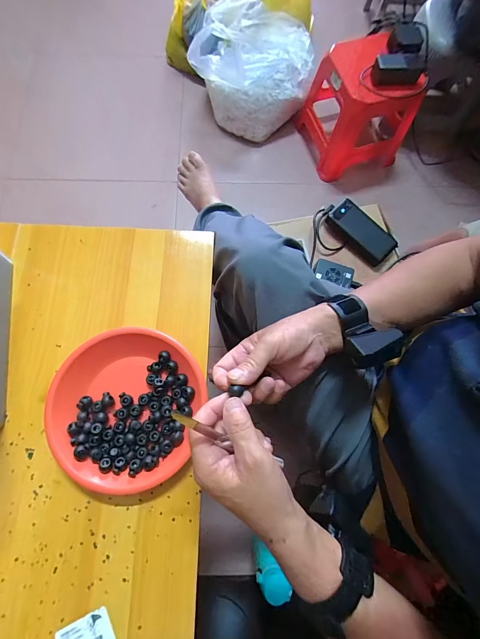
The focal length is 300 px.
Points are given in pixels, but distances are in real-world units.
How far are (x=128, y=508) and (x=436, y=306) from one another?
1.480 feet

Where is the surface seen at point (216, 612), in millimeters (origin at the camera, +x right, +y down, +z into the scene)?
(-50, 609, 623)

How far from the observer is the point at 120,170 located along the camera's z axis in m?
1.502

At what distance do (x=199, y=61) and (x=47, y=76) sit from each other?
0.706 m

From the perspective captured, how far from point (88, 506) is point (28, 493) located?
76 mm

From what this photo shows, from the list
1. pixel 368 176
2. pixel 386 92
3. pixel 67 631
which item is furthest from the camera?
pixel 368 176

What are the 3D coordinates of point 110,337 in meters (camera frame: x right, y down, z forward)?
(-0.171, 0.024, 0.398)

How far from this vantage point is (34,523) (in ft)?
1.195

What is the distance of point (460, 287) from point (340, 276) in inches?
10.12

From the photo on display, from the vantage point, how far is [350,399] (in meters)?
0.382

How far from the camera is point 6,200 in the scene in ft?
3.323

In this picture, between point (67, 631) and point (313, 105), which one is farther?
point (313, 105)

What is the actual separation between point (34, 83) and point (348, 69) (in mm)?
1177

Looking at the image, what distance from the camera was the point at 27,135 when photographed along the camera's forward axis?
4.211 ft

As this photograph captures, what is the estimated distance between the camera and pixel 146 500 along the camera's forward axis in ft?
1.231

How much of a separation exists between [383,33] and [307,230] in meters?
0.672

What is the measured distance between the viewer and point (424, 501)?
27.1 cm

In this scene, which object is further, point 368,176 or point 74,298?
point 368,176

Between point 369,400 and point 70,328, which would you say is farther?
point 70,328

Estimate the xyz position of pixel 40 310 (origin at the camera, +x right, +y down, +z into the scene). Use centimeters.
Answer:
(-28.5, -1.3, 42.8)

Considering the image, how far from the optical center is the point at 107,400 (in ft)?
1.277

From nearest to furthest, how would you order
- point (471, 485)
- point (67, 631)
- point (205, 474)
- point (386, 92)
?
point (471, 485)
point (205, 474)
point (67, 631)
point (386, 92)

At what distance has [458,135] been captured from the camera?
0.989 meters
